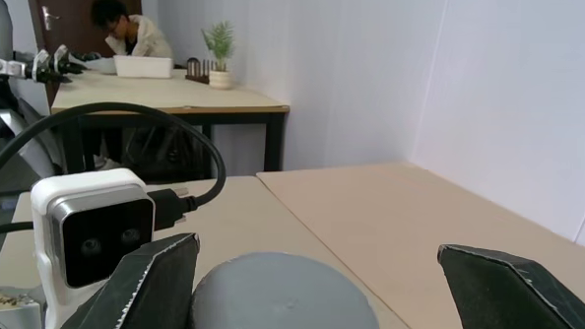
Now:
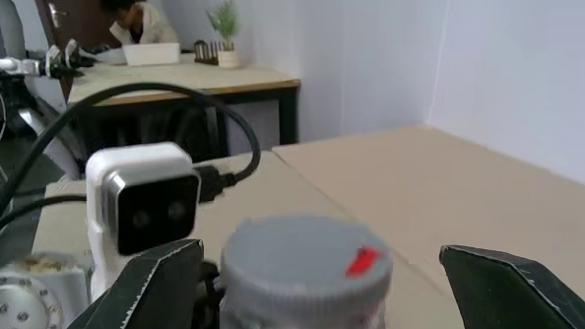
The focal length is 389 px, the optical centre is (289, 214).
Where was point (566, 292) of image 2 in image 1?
on the gripper
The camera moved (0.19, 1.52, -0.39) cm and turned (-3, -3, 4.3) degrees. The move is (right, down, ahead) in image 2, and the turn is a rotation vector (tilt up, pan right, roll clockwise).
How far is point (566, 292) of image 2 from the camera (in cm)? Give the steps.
Match in image 1: it moves with the camera, so can't triangulate
Depth by eye ≈ 6.8 cm
